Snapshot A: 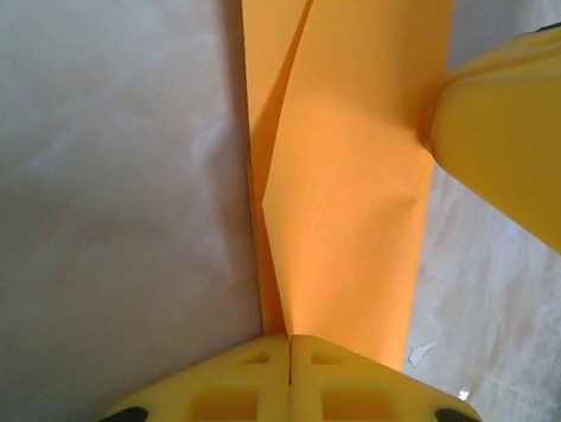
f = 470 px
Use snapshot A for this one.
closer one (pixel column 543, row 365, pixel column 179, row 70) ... pixel column 179, row 70
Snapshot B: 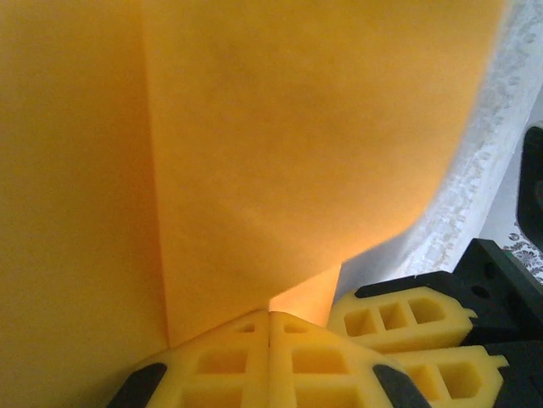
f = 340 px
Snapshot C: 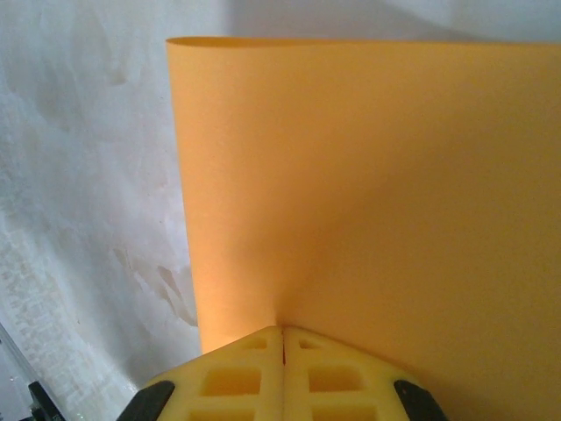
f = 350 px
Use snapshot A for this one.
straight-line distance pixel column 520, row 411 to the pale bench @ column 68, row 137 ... 28.3 centimetres
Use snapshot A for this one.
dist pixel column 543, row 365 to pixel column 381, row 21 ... 26.9 centimetres
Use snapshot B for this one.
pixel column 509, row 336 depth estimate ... 11.1 centimetres
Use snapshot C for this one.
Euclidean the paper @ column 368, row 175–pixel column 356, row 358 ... 3.9 centimetres
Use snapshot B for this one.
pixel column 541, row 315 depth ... 10.9 centimetres
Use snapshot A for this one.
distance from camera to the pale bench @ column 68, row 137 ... 5.9 centimetres
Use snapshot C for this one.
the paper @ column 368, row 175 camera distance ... 6.2 centimetres
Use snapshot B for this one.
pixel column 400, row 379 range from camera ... 5.9 centimetres
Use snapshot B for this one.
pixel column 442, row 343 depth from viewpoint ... 10.9 centimetres
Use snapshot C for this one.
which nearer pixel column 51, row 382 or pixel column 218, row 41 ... pixel column 218, row 41
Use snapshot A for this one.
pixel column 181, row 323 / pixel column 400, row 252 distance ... 5.6 centimetres
